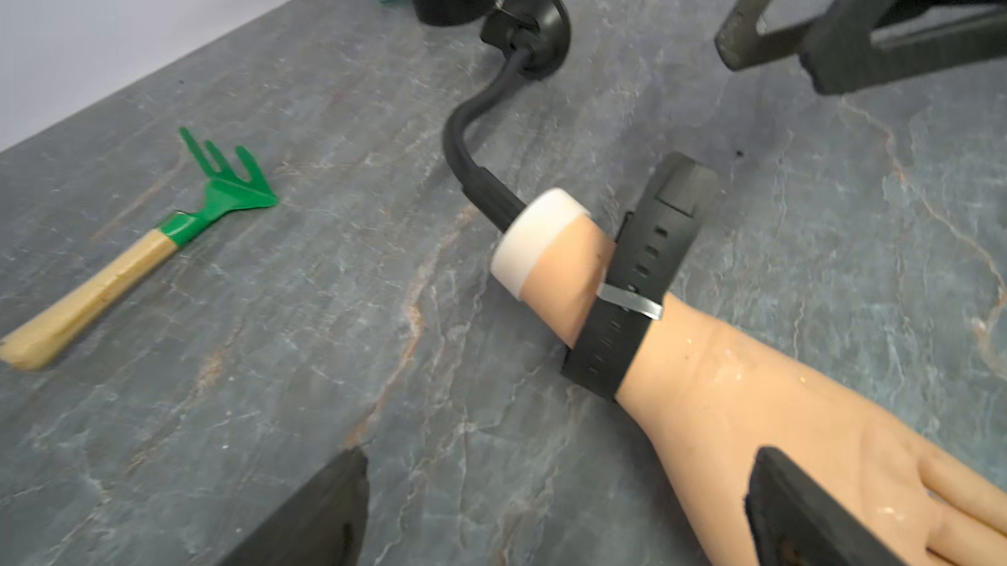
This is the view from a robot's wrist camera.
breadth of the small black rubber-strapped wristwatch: 0.8 inches
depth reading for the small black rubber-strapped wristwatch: 5.6 inches
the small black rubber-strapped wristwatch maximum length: 3.4 inches
